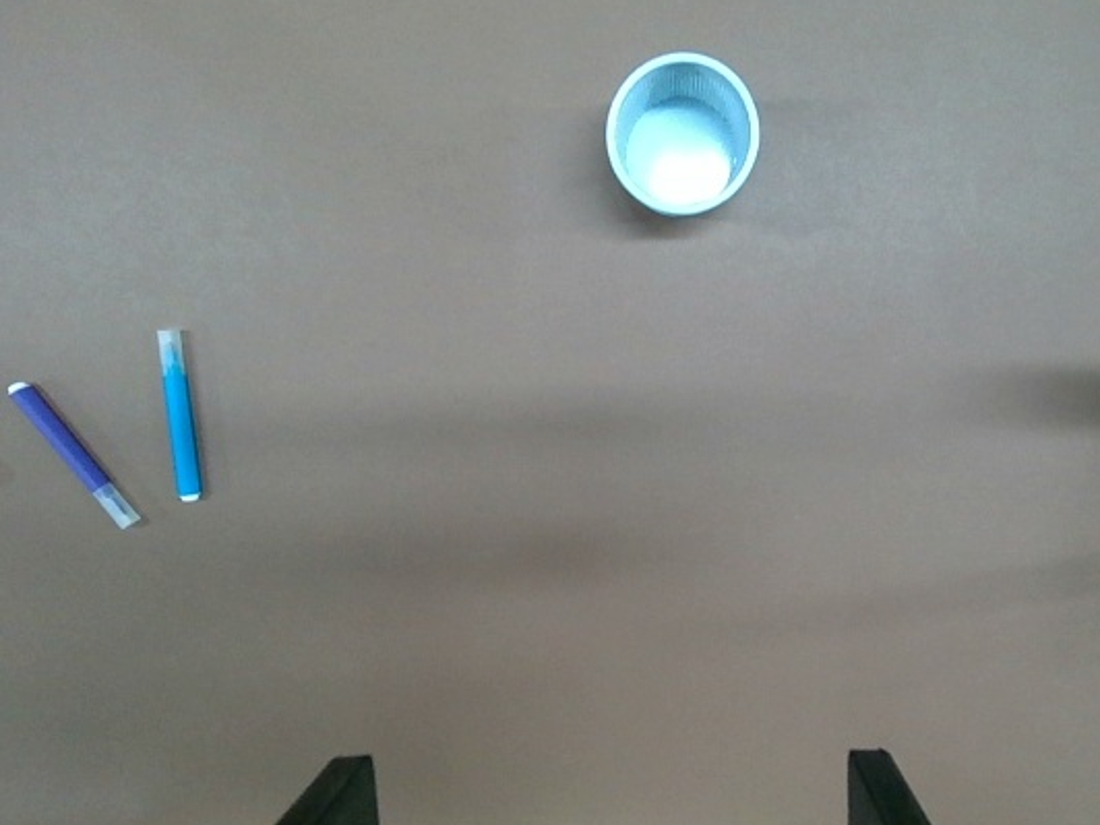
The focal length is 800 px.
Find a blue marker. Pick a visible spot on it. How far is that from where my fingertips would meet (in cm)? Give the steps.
Where the fingertips would meet: pixel (613, 766), depth ≈ 16.4 cm
Blue marker: pixel (25, 393), depth ≈ 60.3 cm
Forward = object depth - fingertip depth = 60.3 - 16.4 = 43.9 cm
Right of the fingertips ≈ -47.6 cm
Down from the fingertips ≈ -12.1 cm
Distance = sqrt(forward^2 + right^2 + down^2) = sqrt(43.9^2 + (-47.6)^2 + (-12.1)^2) = 65.9 cm
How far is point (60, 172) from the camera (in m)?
0.575
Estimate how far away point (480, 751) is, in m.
0.674
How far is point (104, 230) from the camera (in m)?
0.583
